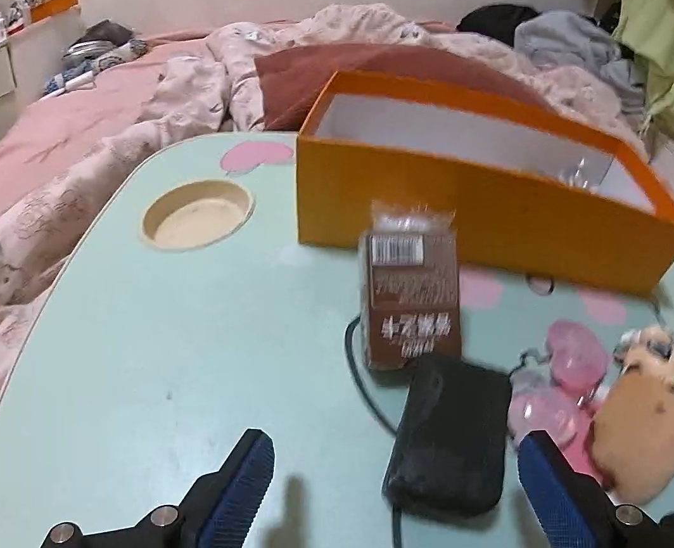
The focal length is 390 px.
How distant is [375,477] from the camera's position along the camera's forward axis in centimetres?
13.3

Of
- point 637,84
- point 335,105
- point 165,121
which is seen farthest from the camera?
point 637,84

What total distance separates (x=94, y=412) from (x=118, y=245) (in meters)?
0.12

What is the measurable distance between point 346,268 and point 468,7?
1.29m

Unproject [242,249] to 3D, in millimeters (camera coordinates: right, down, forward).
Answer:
(-55, -15, 223)

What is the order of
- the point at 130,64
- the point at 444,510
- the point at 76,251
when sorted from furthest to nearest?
the point at 130,64 > the point at 76,251 > the point at 444,510

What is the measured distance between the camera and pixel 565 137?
26.4 cm

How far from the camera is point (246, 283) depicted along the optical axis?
20.3cm

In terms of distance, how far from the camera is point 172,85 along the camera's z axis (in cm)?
54.1

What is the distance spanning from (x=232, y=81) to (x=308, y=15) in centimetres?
73.5

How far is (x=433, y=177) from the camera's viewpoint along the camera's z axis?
178mm

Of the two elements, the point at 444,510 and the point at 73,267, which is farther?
the point at 73,267

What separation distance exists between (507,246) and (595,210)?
0.180 feet

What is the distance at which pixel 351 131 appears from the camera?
0.29 meters

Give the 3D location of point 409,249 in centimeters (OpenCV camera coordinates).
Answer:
(2.9, -1.0, 15.5)

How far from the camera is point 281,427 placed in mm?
147

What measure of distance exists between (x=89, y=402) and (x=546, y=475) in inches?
7.33

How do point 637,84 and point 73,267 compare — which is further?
point 637,84

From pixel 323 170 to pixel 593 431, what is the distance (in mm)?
172

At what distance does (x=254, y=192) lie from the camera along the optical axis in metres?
0.27

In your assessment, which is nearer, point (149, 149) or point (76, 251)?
point (76, 251)

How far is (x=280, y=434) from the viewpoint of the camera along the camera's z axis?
14.5 cm

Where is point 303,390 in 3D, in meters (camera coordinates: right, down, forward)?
(-0.015, 0.049, 0.159)
